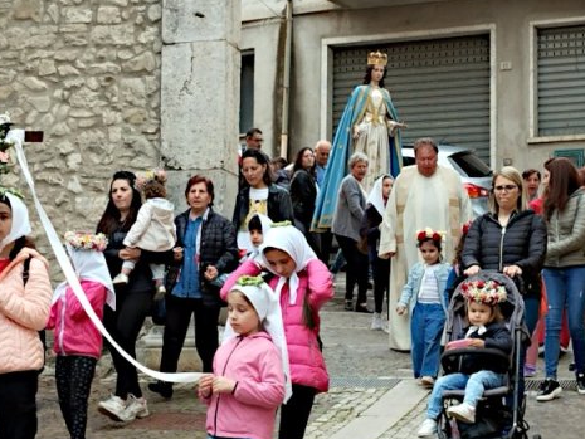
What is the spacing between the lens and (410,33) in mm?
26297

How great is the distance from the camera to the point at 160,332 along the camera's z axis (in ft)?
43.1

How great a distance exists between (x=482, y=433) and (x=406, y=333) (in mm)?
4804

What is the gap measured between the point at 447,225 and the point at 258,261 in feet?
17.7

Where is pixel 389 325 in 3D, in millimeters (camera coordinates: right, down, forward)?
(935, 1020, 14443)

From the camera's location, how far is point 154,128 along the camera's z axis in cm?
1348

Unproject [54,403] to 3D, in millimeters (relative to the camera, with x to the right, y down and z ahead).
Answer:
(-1896, 1465, 12002)

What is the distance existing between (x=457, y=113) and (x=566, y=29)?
2.42m

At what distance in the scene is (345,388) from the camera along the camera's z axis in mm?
11917

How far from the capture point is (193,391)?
40.0 feet

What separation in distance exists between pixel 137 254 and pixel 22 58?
3606 mm

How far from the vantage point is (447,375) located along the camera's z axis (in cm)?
928

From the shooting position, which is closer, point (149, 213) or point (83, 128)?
point (149, 213)

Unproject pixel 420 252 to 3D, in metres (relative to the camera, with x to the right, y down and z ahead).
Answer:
(1.05, 0.27, 12.28)

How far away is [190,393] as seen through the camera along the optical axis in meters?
12.1

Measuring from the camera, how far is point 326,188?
58.8 feet

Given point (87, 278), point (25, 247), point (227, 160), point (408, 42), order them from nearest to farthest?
1. point (25, 247)
2. point (87, 278)
3. point (227, 160)
4. point (408, 42)

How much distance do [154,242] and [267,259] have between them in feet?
10.2

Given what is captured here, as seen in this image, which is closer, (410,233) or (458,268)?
(458,268)

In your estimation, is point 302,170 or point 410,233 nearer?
point 410,233

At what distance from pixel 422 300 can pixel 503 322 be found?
2.39 metres

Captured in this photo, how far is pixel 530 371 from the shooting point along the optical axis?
12.2 m

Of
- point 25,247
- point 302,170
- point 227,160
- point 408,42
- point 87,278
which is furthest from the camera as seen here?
point 408,42
